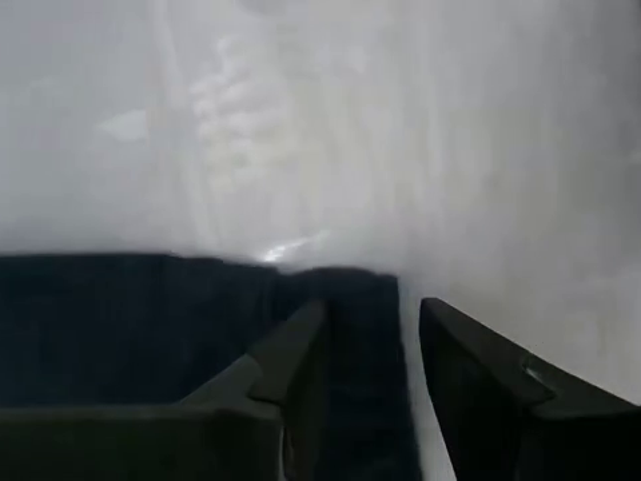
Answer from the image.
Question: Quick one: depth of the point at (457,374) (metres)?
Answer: Around 0.081 m.

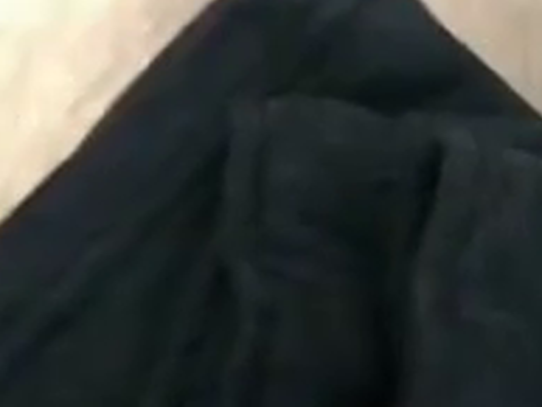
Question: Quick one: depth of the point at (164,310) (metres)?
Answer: Around 0.181 m.

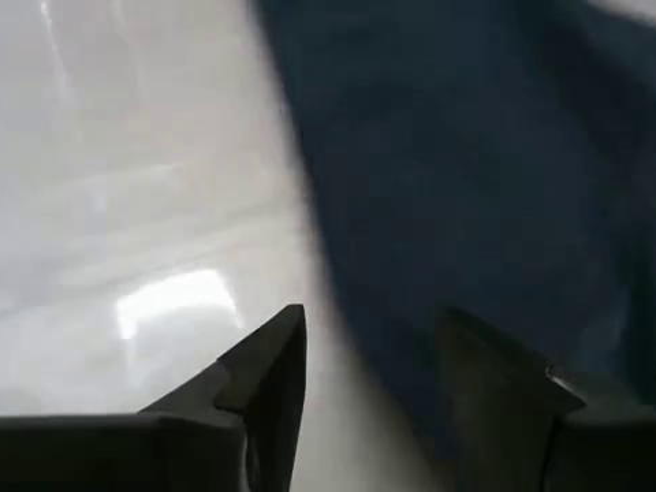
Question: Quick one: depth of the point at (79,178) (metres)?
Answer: Around 0.167 m.

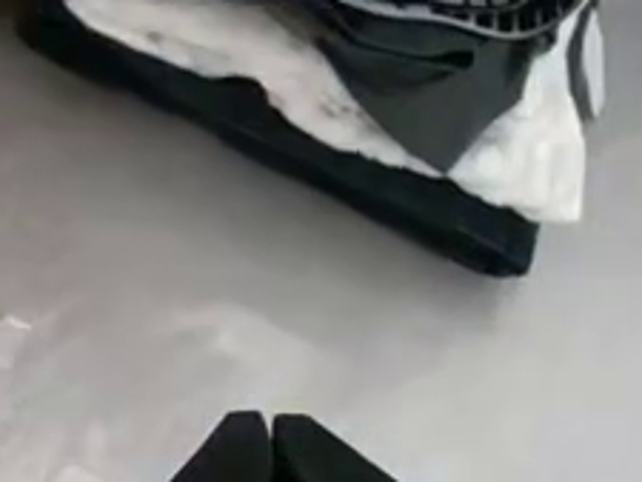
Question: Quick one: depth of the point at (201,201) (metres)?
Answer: Around 0.442 m.

